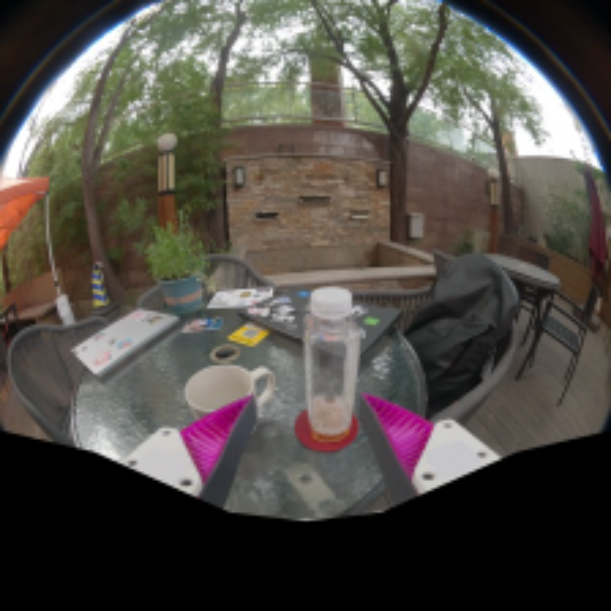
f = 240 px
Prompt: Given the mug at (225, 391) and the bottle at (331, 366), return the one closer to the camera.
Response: bottle

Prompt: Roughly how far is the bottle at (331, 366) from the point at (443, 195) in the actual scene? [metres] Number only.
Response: 5.18

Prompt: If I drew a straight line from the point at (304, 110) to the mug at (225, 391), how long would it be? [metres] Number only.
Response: 4.17

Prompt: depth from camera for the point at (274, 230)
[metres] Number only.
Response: 3.48

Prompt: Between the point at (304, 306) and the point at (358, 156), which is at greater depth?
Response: point at (358, 156)

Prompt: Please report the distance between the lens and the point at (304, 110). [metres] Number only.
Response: 2.90

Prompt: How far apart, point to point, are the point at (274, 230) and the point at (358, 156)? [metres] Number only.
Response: 1.92

